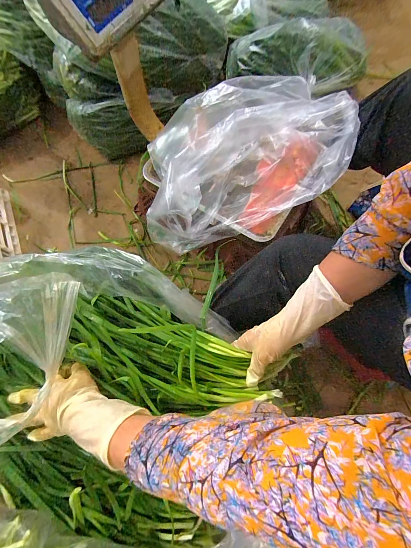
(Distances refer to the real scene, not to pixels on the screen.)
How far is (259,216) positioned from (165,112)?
1.629ft

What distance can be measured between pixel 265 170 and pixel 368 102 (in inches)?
9.06

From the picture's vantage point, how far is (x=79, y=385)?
33.4 centimetres

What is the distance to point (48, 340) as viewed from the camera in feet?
0.982

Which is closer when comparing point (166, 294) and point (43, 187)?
point (166, 294)

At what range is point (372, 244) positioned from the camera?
0.989ft

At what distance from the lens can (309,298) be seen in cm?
34.0

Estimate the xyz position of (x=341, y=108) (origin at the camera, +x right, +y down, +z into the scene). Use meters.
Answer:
(0.272, -0.331, 0.529)

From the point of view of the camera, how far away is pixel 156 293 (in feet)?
1.412

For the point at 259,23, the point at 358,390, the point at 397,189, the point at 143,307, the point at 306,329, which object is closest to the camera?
the point at 397,189

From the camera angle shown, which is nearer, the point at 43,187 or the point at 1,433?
the point at 1,433

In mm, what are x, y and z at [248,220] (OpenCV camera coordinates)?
(90, -112, 547)

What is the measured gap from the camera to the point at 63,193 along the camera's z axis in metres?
0.846

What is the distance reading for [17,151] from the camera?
0.900 metres

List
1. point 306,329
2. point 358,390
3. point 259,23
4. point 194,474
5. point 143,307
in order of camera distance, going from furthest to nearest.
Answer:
1. point 259,23
2. point 358,390
3. point 143,307
4. point 306,329
5. point 194,474

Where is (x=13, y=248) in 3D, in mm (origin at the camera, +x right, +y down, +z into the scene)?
(-573, -74, 776)

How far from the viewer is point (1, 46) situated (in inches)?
30.01

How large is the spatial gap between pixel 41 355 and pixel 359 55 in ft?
3.660

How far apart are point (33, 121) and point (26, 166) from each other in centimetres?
16.6

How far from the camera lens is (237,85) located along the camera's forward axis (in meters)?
0.552

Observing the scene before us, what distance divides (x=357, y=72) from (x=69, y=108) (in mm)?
900

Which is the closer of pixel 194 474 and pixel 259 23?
pixel 194 474

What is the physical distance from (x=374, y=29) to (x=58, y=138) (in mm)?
1347
